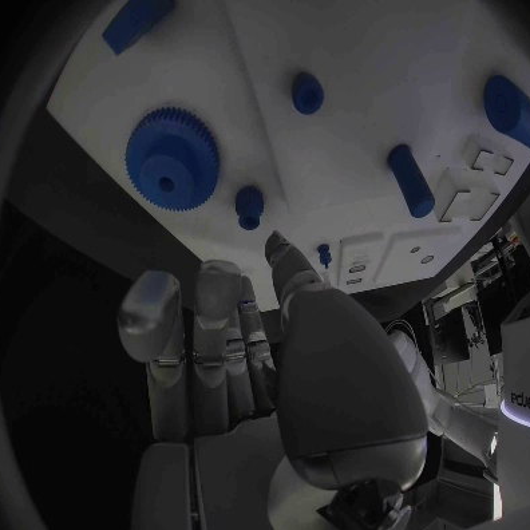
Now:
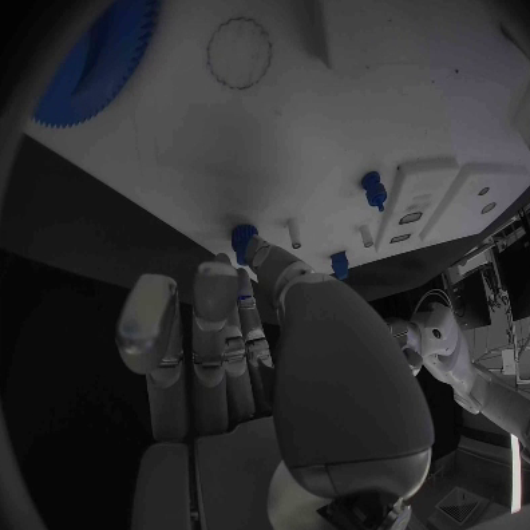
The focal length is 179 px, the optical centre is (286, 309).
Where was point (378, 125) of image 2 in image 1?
[322, 223]
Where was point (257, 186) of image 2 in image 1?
[256, 249]
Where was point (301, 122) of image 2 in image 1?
[280, 224]
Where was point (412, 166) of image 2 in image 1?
[350, 240]
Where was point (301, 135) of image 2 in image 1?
[280, 229]
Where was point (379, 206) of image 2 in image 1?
[325, 265]
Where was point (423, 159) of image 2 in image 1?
[358, 235]
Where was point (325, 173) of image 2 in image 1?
[294, 245]
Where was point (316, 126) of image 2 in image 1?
[287, 226]
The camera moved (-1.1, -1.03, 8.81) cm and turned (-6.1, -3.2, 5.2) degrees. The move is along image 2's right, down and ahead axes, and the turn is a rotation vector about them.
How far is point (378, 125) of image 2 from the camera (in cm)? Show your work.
Same point in image 1: (322, 223)
Lens distortion: too large to triangulate
Depth ≈ 6.8 cm
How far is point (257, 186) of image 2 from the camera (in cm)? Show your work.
Same point in image 1: (256, 249)
Lens distortion: too large to triangulate
Depth ≈ 9.9 cm
